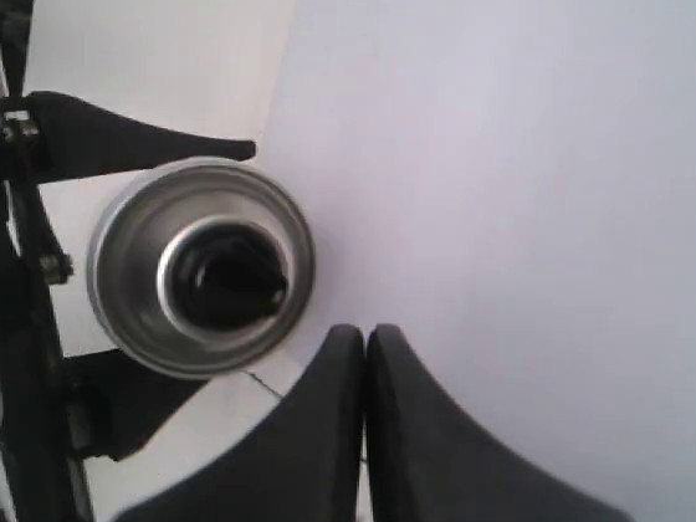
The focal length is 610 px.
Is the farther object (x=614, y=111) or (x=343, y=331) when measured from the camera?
(x=614, y=111)

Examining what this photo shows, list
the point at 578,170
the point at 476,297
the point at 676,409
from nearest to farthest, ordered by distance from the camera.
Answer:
the point at 676,409
the point at 578,170
the point at 476,297

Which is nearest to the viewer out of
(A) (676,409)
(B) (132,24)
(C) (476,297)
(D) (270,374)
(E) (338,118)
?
(A) (676,409)

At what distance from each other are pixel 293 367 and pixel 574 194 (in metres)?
0.152

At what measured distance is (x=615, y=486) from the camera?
170 millimetres

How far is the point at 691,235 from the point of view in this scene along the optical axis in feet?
0.508

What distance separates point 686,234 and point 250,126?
223 mm

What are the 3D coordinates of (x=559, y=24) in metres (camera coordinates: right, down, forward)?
(0.064, -0.072, 0.183)

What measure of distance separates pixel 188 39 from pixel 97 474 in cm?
31.1

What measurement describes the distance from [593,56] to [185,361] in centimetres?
15.1

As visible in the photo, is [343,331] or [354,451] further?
[343,331]

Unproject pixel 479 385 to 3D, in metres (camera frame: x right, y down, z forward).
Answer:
(0.043, 0.041, 0.204)

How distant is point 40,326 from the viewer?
190 mm

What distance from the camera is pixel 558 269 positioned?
0.183 m

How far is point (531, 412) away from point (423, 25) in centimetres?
14.2

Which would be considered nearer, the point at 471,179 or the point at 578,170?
the point at 578,170

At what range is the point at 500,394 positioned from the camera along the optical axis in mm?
198

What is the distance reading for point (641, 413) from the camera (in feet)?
0.539

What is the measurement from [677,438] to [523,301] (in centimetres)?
5.5

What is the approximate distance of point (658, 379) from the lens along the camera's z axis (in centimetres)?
16.1

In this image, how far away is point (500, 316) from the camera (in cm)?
19.8

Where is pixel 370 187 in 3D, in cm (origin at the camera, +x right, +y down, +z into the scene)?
(0.9, -3.0, 24.7)

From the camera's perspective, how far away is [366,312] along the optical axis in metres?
0.247
